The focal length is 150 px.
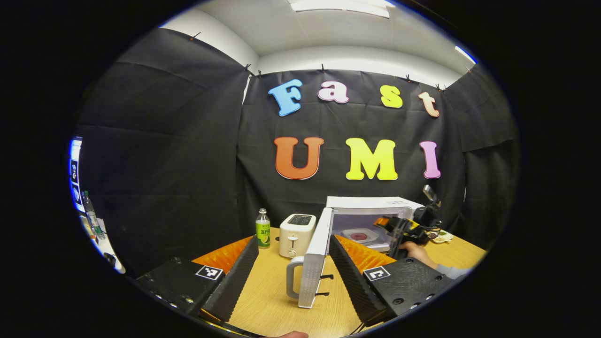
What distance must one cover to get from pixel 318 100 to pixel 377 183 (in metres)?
0.734

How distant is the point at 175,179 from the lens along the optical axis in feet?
1.902

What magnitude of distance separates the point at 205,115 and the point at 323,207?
3.100ft

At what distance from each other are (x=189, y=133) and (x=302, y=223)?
76.6 cm

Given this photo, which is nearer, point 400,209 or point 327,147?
point 400,209

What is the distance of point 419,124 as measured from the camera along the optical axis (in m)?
0.758

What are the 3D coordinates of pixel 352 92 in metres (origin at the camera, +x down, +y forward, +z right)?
(-0.650, 0.891, 0.392)

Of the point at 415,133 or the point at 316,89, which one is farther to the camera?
the point at 316,89

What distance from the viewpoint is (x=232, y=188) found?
911mm

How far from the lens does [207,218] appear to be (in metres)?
0.734

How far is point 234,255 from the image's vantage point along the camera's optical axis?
0.095 metres

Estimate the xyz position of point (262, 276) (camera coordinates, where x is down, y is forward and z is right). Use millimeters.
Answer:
(371, 349, -113)

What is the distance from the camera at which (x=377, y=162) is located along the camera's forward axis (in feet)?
2.666

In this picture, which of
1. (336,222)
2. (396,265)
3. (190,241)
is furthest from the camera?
(190,241)

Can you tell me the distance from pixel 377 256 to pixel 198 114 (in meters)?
0.972

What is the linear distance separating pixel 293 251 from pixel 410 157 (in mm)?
897

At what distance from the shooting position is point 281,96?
966 millimetres

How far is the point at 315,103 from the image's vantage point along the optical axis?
0.932 metres

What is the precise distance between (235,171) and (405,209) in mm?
964

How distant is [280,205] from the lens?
0.902 metres

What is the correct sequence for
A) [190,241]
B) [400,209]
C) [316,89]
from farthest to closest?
[316,89] → [190,241] → [400,209]

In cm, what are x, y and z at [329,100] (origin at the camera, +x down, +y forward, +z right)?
(-56.0, 91.3, 21.3)
